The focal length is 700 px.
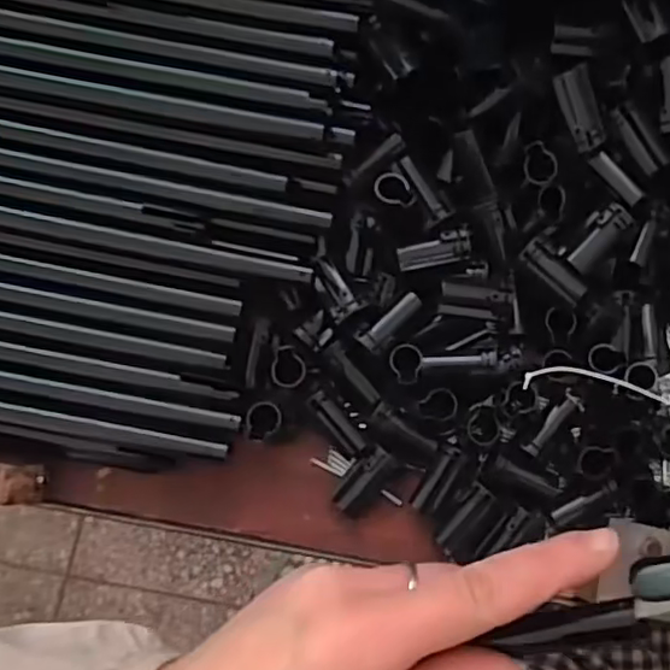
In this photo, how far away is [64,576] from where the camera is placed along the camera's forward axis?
1.096 metres

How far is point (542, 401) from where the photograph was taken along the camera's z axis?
0.332 m

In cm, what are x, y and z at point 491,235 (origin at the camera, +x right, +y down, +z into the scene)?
(7.8, -4.8, 33.1)

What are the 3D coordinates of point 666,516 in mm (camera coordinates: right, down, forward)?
(152, 84, 291)

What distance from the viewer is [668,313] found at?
1.080 ft

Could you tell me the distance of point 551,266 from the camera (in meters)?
0.312

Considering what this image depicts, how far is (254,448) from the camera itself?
0.351 meters

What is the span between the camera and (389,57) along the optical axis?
1.031 feet

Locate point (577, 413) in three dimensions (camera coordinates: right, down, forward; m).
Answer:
(0.123, 0.040, 0.330)

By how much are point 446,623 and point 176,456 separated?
0.186 metres

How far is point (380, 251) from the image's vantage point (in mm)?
353

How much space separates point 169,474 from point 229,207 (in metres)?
0.127

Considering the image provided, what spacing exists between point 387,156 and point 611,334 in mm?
139

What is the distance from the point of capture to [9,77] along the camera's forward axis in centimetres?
35.8

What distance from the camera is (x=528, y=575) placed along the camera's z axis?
19.0 centimetres

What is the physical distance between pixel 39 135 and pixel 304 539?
224 mm
